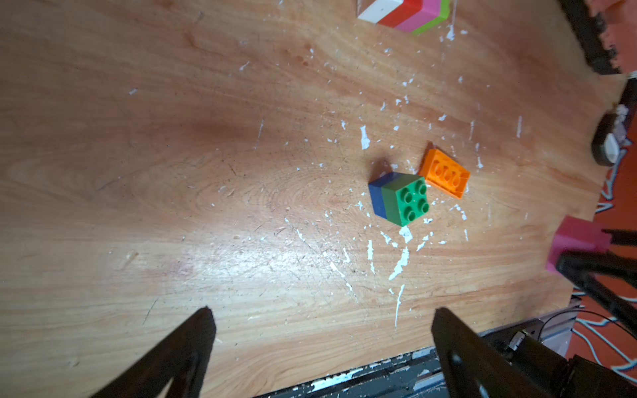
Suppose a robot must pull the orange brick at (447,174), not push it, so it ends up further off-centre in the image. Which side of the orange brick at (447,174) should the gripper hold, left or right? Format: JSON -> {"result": "right"}
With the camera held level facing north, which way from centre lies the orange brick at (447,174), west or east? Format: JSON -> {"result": "east"}
